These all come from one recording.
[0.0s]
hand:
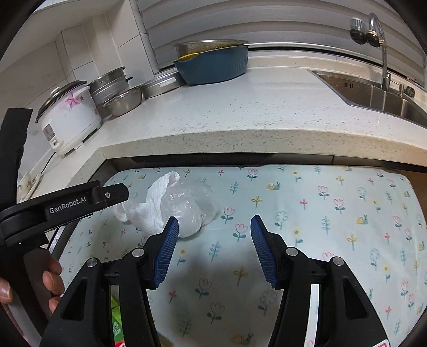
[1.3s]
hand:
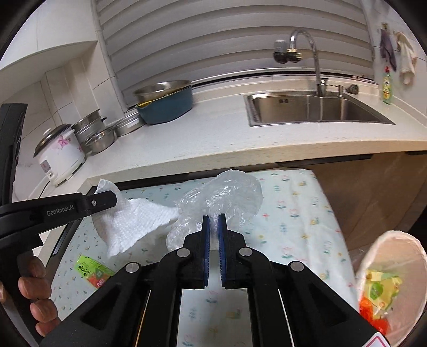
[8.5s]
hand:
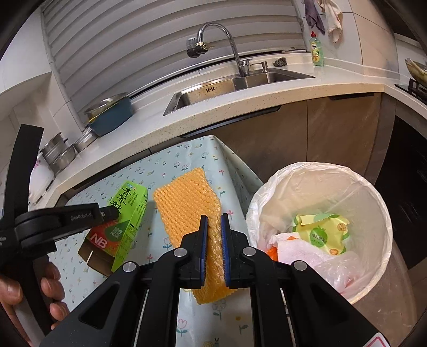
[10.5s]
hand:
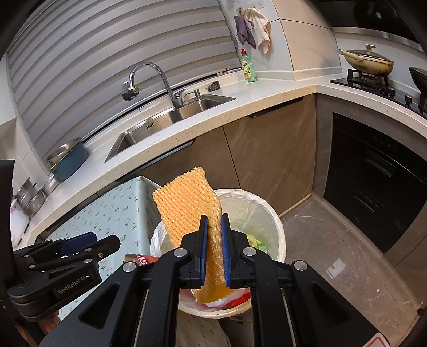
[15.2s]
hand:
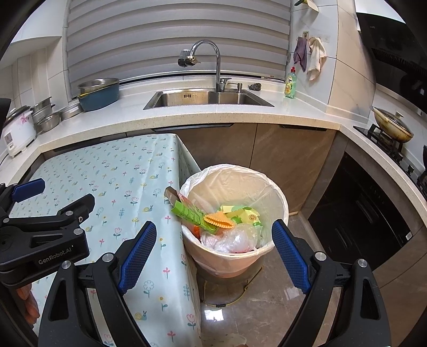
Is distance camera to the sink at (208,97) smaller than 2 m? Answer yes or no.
yes

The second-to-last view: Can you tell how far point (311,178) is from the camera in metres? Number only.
0.93

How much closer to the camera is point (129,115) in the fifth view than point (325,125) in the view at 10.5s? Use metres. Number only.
0.11

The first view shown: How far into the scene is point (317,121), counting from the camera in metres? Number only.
0.20

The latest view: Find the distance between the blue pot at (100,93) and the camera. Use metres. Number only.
0.64

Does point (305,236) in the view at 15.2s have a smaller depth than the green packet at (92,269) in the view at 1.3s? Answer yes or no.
no

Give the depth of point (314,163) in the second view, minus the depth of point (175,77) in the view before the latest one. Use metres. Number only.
-0.57

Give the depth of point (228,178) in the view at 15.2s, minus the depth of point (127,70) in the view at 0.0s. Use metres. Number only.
-0.26

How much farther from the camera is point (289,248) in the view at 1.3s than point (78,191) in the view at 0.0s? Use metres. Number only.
0.14

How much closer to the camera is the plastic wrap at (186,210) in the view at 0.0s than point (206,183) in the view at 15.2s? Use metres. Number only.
0.26

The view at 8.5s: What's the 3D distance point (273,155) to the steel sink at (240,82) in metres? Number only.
0.50

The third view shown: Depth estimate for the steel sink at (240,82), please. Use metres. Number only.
0.77

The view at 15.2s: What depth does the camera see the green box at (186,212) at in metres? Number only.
0.29

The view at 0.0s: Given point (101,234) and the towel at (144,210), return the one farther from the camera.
point (101,234)

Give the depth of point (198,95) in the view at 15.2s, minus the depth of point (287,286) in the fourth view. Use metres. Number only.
0.88

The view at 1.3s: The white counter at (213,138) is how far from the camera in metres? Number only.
0.41

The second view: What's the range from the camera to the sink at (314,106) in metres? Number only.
0.65

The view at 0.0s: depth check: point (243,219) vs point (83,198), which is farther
point (243,219)

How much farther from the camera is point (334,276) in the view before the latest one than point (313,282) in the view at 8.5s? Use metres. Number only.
0.55

